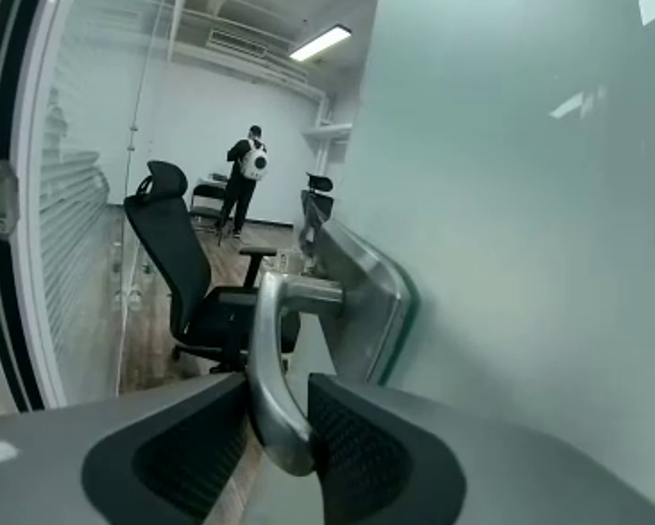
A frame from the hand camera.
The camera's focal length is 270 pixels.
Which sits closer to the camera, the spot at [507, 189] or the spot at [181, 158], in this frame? spot at [507, 189]
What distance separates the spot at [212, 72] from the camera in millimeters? 3312
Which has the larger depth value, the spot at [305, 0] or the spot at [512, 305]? spot at [305, 0]
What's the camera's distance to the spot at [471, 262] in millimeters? 122
